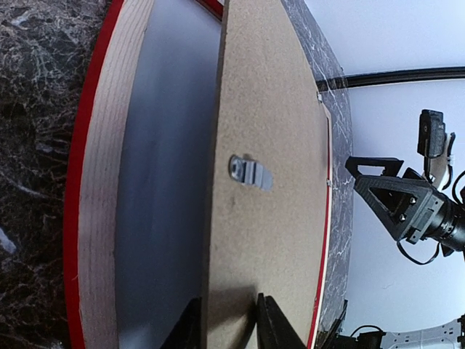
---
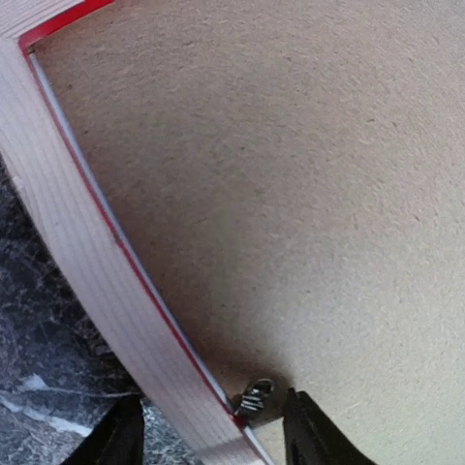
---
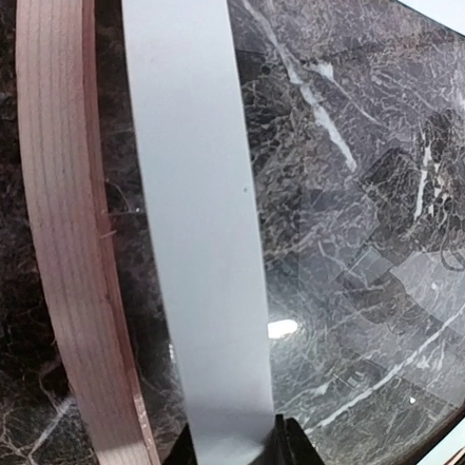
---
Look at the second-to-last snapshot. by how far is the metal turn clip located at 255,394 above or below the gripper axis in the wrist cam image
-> up: 4 millimeters
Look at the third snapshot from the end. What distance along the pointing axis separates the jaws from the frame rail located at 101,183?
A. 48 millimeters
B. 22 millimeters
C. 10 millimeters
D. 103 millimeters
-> B.
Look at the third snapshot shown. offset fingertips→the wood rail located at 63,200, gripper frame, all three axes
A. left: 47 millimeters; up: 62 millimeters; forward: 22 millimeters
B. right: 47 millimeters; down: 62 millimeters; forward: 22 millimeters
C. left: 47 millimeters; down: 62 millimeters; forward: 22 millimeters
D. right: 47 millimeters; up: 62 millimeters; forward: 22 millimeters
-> A.
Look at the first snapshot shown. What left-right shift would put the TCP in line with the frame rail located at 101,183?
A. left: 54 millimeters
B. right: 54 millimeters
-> A.
